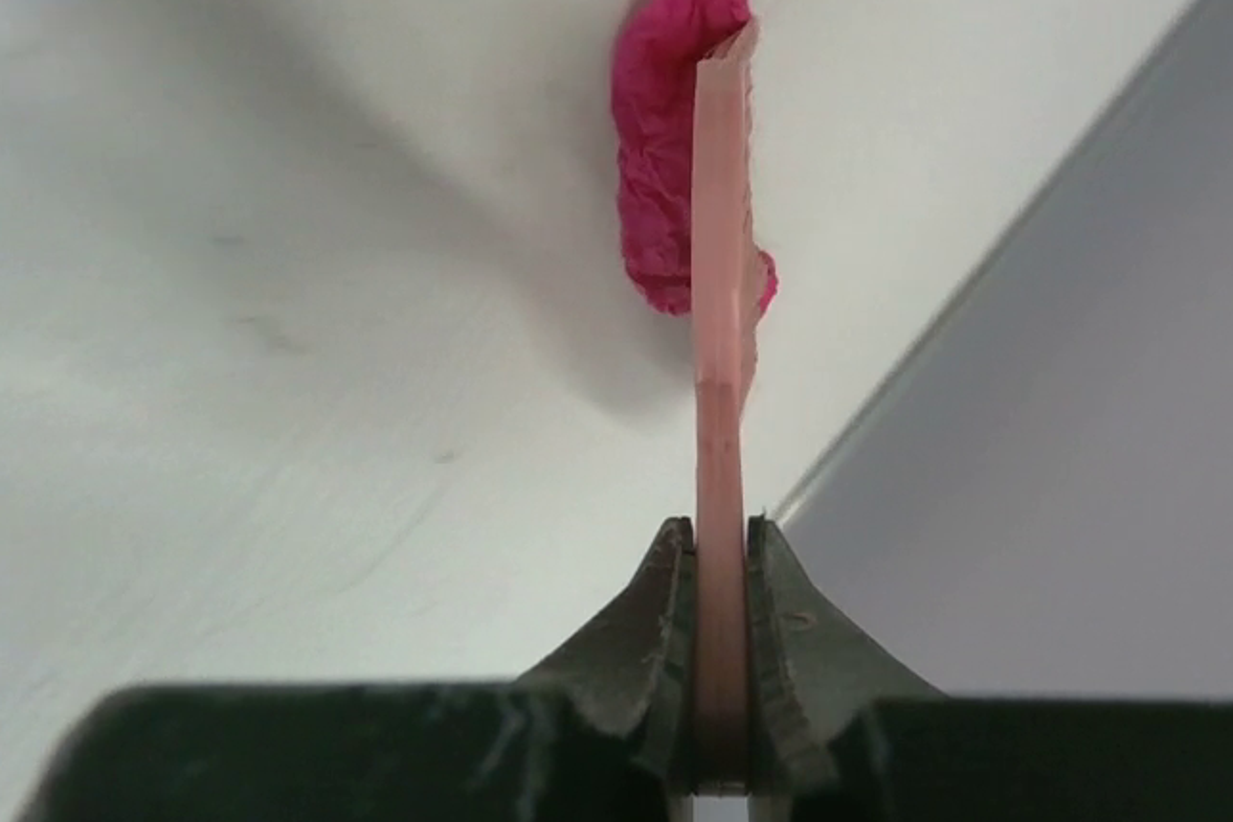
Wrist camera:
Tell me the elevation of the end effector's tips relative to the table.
The drop is 11.9 centimeters.
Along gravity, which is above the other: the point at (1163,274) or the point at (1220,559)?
It's the point at (1220,559).
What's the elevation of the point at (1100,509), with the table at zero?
It's 8.2 centimeters up.
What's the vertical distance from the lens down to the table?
It's 21.3 centimeters up.
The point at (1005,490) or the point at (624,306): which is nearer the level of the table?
It's the point at (624,306).
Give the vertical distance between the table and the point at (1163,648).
It's 13.2 centimeters up.
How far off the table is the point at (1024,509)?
Its height is 5.7 centimeters.
